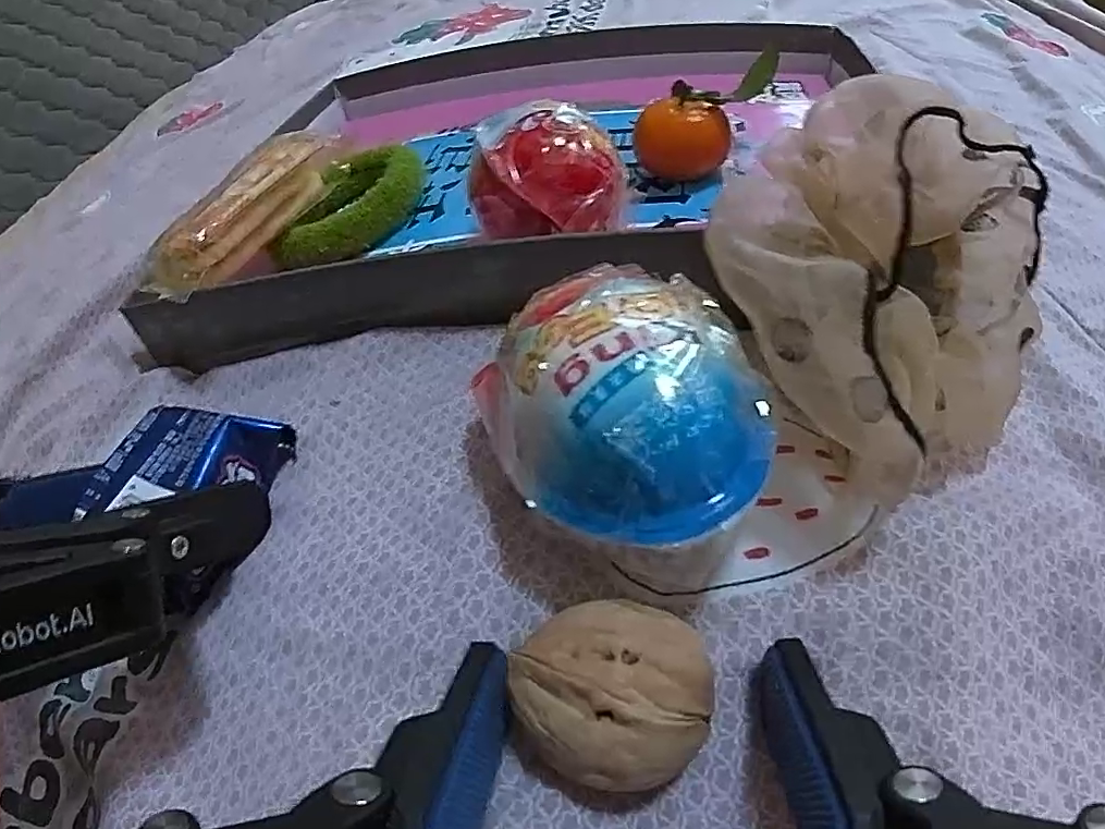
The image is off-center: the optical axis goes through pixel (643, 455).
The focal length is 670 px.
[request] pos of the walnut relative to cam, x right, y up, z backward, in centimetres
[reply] (-0.4, -3.2, -9.8)
